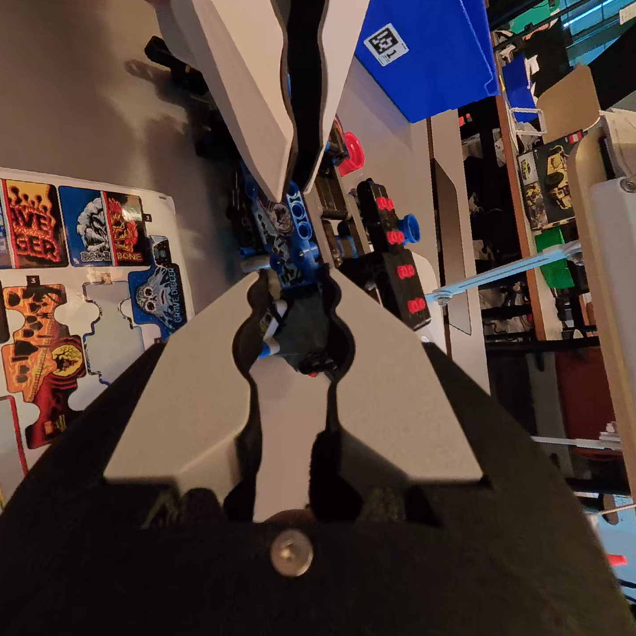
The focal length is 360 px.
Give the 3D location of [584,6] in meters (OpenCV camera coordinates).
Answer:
(3.451, -4.089, 4.765)

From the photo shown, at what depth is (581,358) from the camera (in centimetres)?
124.4

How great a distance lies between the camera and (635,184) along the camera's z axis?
25.1cm

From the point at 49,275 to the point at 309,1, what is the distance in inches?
5.00

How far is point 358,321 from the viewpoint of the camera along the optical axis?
10.3 cm

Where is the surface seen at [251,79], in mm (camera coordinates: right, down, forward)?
(-19, -67, 96)

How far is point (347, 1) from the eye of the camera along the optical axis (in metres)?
0.105

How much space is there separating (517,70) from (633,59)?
1.758 feet

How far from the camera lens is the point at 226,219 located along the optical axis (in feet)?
0.647

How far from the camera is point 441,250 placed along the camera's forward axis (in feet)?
1.641

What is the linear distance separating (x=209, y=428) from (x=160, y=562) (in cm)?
2.5

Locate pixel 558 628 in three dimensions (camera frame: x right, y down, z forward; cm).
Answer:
(2.9, 3.7, 4.7)

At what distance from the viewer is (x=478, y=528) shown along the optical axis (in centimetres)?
5.9

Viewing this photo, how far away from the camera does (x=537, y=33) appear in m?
2.071

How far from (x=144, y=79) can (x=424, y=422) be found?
199 millimetres

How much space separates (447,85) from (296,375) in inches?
15.09

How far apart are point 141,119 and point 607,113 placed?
1.104 ft

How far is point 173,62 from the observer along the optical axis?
16.7cm
